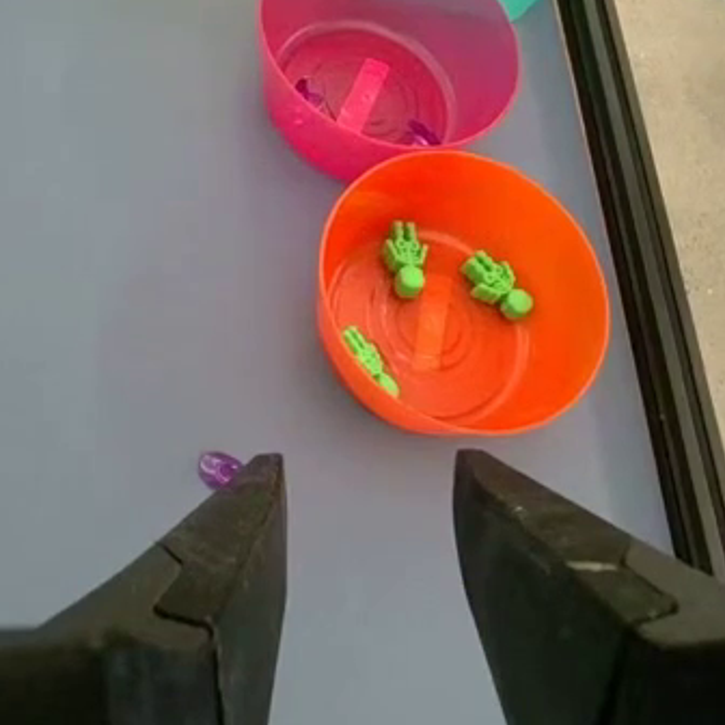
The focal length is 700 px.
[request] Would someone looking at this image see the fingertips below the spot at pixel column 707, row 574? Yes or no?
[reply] No.
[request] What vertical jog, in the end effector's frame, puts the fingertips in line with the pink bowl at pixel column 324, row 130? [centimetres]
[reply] Up 5 centimetres.
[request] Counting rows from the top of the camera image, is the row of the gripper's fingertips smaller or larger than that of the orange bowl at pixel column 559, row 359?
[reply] Larger.
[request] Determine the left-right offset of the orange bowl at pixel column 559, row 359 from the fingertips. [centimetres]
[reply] Right 10 centimetres.
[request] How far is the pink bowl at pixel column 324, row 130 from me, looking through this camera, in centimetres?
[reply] ~29 centimetres.
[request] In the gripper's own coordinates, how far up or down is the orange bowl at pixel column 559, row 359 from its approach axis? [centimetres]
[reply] Down 4 centimetres.
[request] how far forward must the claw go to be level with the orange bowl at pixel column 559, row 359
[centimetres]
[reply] ~18 centimetres.
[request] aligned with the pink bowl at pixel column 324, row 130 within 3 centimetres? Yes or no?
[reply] No.
